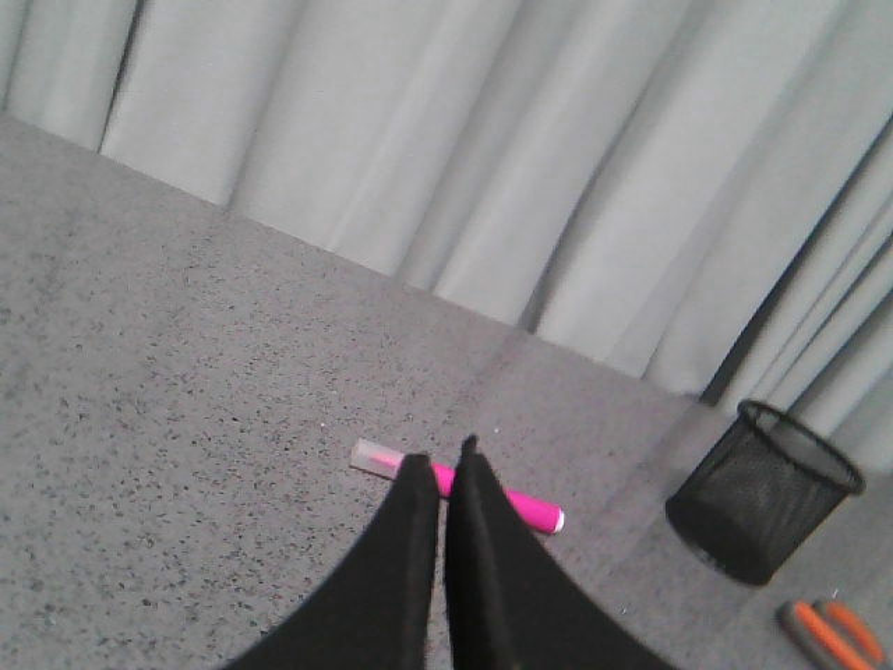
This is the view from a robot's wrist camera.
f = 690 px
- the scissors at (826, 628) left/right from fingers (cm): right 23.7
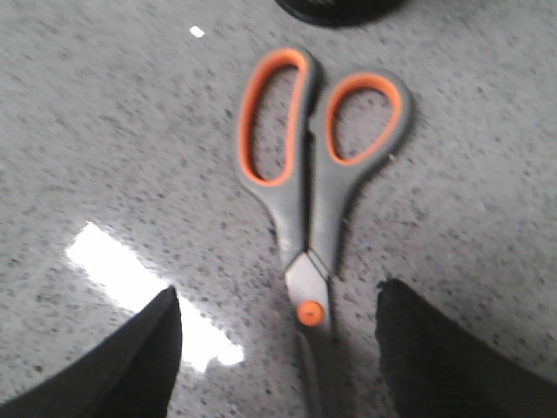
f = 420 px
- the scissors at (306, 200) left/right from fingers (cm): right 1.1
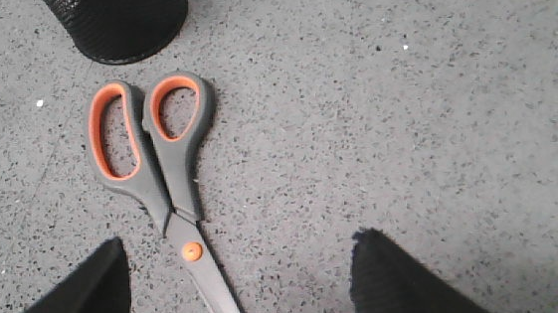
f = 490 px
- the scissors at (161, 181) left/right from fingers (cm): left 4.4
